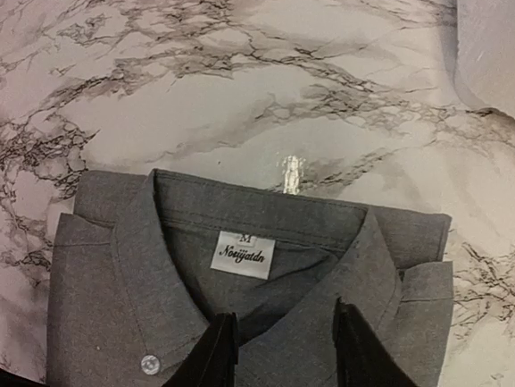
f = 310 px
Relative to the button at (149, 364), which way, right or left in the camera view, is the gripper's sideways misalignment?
Right
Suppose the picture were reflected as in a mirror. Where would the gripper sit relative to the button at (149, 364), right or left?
Left
